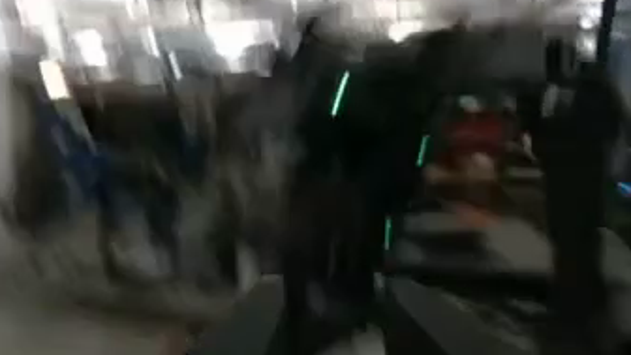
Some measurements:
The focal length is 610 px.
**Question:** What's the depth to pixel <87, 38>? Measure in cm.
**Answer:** approx. 410.7 cm

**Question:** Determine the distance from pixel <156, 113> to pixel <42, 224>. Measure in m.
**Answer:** approx. 1.131 m

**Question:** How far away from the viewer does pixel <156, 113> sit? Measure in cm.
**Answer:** approx. 421.0 cm

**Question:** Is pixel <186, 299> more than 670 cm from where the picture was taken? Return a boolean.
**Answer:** false

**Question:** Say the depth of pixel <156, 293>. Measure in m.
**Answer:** approx. 4.260 m

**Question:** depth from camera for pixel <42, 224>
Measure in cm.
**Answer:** approx. 418.3 cm

